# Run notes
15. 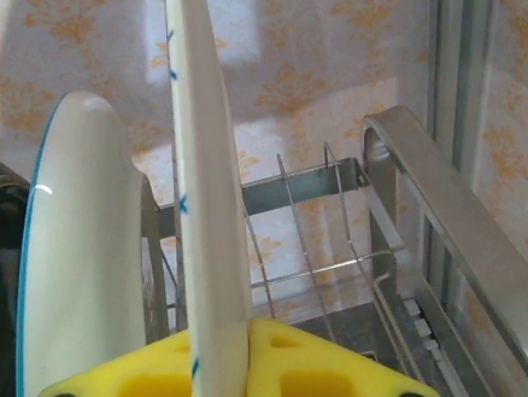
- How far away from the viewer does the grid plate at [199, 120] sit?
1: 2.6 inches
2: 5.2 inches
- 1
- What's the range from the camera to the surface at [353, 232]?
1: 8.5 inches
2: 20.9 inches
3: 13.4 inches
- 2
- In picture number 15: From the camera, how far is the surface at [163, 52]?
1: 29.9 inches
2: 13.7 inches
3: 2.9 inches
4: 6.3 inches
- 2
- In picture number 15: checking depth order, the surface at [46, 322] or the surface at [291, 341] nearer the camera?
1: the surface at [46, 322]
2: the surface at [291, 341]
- 2
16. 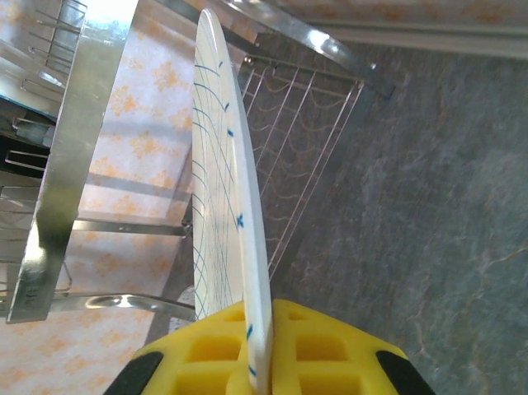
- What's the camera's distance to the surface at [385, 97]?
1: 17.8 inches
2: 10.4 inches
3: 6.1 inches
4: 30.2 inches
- 1
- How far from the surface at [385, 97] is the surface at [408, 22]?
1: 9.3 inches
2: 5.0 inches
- 2
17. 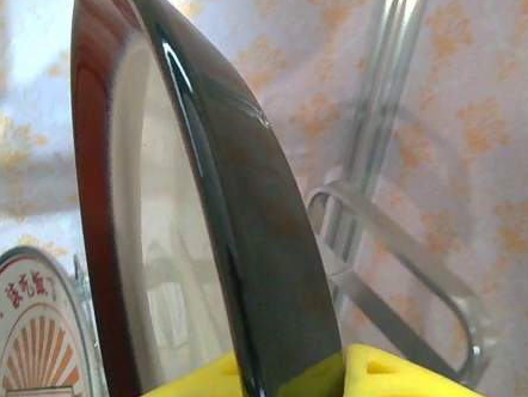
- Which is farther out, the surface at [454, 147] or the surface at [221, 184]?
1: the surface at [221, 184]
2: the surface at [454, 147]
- 2
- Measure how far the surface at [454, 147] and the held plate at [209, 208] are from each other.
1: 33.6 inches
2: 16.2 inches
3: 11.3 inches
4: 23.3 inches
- 2
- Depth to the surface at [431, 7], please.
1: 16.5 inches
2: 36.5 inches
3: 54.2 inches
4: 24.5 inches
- 1
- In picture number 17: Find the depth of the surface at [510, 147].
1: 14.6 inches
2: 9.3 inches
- 1
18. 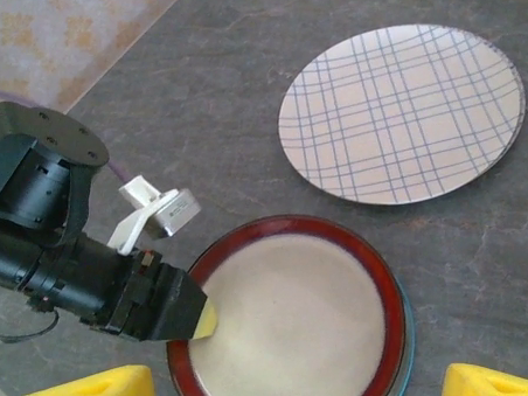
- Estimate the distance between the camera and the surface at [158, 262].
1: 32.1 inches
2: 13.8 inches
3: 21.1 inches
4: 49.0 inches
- 2
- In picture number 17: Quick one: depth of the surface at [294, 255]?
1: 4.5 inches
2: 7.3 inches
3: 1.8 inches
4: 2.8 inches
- 4
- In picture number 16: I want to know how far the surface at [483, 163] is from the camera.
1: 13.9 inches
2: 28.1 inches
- 1
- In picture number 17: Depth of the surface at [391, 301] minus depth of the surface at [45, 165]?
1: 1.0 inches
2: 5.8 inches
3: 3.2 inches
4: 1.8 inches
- 2
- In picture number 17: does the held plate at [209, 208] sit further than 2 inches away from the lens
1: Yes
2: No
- 1
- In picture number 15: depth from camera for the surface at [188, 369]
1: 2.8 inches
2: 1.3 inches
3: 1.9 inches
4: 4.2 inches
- 1
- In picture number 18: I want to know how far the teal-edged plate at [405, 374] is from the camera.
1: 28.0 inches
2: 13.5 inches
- 2
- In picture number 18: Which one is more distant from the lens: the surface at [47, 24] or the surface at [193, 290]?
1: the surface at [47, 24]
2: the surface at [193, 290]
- 1
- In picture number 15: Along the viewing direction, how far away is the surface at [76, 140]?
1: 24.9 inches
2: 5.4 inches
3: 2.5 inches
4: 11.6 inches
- 2
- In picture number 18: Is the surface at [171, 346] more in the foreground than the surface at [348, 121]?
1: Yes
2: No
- 1
